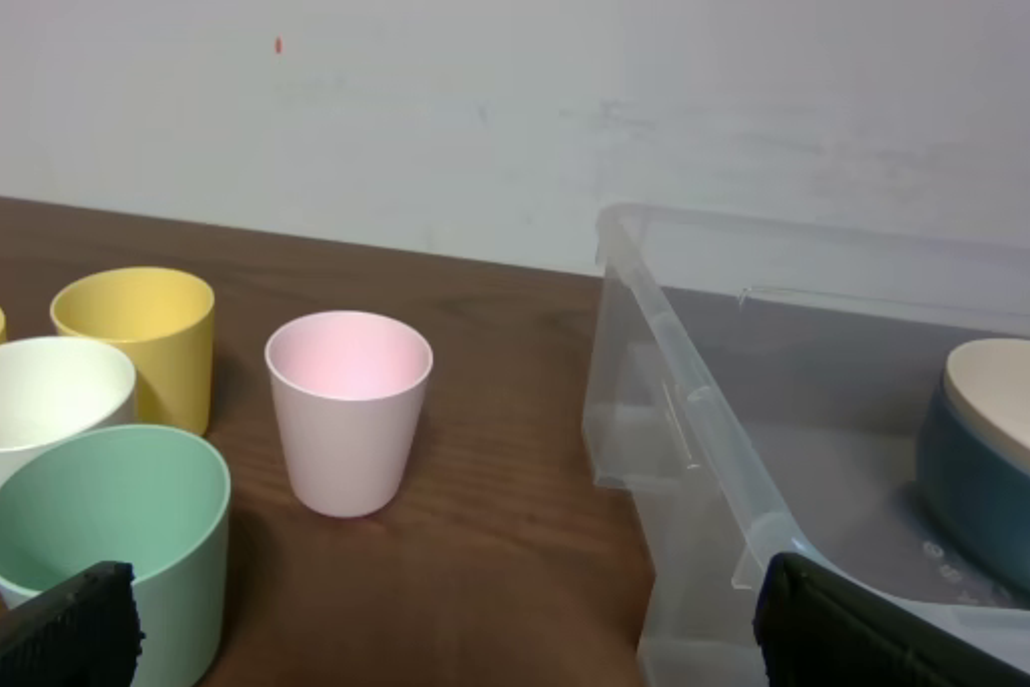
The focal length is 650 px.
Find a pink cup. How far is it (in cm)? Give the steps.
Position in the image: (347, 359)
Edges: (341, 311), (377, 510)
Span in pixels = sqrt((377 - 341)^2 + (510 - 311)^2) = 202 px
Actual span: about 10.3 cm
Distance = focal length * actual span / span in pixels = 650 * 10.3 / 202 = 33.1 cm
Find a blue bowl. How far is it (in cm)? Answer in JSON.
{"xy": [1002, 513], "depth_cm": 31.0}
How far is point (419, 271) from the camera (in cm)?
58.7
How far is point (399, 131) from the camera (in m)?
0.566
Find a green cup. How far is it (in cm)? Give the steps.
Position in the image: (117, 497)
Edges: (38, 457), (220, 632)
Span in pixels = sqrt((220 - 38)^2 + (632 - 457)^2) = 252 px
Actual span: about 9.3 cm
Distance = focal length * actual span / span in pixels = 650 * 9.3 / 252 = 24.0 cm
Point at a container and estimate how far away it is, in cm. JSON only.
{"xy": [780, 329], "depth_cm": 38.8}
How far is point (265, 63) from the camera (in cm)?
55.2
